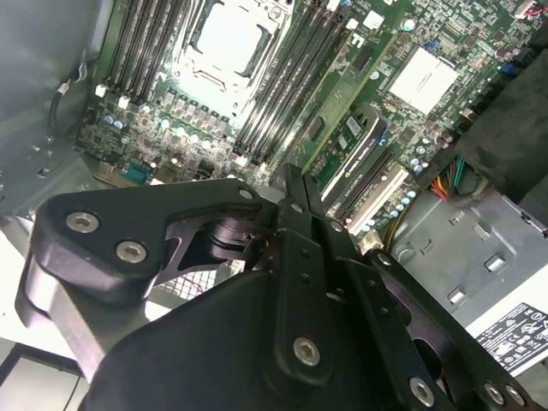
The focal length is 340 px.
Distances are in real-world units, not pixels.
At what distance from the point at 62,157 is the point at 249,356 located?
0.268 meters

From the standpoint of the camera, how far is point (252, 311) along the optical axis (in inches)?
3.07

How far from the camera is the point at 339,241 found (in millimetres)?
123

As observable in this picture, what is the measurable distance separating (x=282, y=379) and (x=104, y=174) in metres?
0.306

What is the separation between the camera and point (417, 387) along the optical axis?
0.221 ft

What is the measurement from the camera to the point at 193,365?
6.1 centimetres

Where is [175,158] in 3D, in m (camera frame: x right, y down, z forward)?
(-0.095, -0.043, 0.333)

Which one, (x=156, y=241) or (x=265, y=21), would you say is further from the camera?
(x=265, y=21)

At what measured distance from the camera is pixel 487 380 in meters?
0.085

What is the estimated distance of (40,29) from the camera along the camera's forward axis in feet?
0.646

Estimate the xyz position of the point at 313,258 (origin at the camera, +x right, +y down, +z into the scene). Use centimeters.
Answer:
(1.2, 1.6, 9.7)

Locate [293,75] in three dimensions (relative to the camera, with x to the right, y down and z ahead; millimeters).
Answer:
(18, -109, 291)

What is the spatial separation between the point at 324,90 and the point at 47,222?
0.267 meters

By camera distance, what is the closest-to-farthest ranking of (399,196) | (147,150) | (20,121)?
(20,121)
(147,150)
(399,196)

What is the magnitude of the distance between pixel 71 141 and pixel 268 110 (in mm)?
183

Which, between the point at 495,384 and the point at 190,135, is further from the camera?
the point at 190,135

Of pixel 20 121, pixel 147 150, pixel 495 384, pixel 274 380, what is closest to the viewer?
pixel 274 380

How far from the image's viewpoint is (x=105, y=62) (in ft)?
0.940

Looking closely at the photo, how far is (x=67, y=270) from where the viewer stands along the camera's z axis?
69mm

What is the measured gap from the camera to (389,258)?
12.9 cm

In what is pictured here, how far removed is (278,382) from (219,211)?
58 mm

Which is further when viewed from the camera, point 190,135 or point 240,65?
point 190,135

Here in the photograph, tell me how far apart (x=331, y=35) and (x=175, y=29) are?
127 mm
